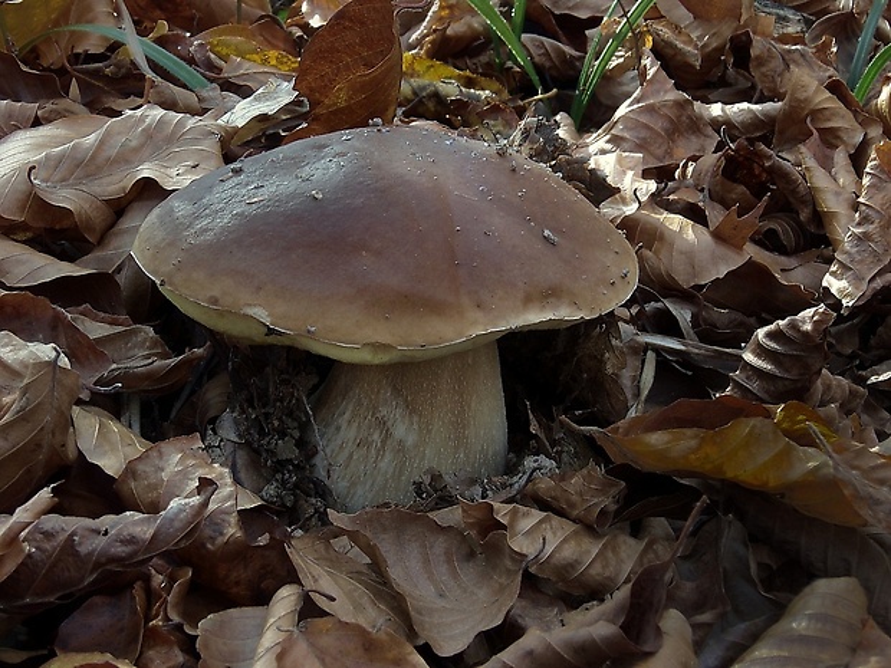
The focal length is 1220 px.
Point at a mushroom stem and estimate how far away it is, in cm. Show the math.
Position in the image: (408, 424)
Endpoints: (316, 456), (503, 395)
Span in the image = sqrt((503 - 316)^2 + (456 - 395)^2) = 197 px
Actual span: about 6.1 cm
Depth = focal length * actual span / span in the image = 1220 * 6.1 / 197 = 37.8 cm
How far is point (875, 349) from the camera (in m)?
0.451
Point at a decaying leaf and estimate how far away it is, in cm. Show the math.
Position in the image: (732, 454)
Endpoints: (594, 431), (864, 520)
Span in the image = sqrt((864 - 594)^2 + (520 - 431)^2) = 284 px
Actual span: about 7.6 cm
Depth = focal length * actual span / span in the image = 1220 * 7.6 / 284 = 32.6 cm
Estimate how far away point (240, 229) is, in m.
0.339
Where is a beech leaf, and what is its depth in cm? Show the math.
Position in the image: (439, 572)
Endpoints: (331, 512), (505, 614)
Span in the image = sqrt((505 - 331)^2 + (614 - 512)^2) = 202 px
Actual span: about 5.3 cm
Depth = focal length * actual span / span in the image = 1220 * 5.3 / 202 = 32.0 cm
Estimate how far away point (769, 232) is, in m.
0.512
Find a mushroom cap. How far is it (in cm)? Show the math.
Position in the image: (384, 247)
Endpoints: (134, 243), (630, 247)
Span in the image = sqrt((630 - 134)^2 + (247 - 243)^2) = 496 px
Actual span: about 13.7 cm
Depth = focal length * actual span / span in the image = 1220 * 13.7 / 496 = 33.7 cm
